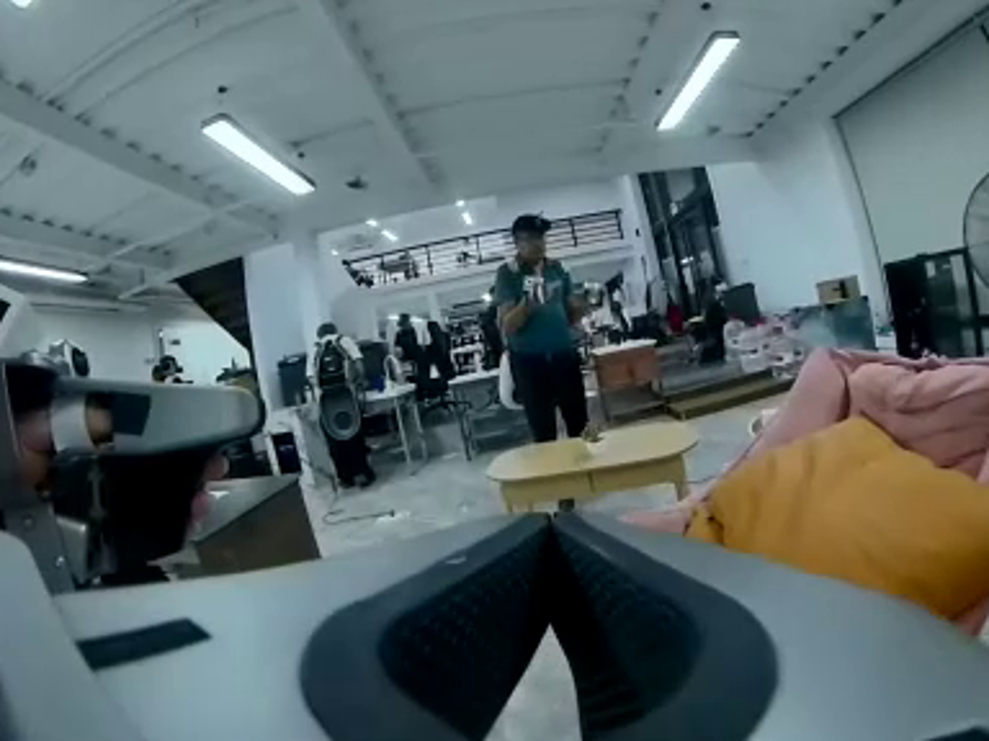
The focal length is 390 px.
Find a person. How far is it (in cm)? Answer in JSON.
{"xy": [542, 333], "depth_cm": 221.9}
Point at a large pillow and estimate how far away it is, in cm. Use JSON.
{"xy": [874, 513], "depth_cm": 39.5}
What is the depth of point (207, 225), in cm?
332.6
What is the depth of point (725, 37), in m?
1.926
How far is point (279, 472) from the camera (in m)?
3.319
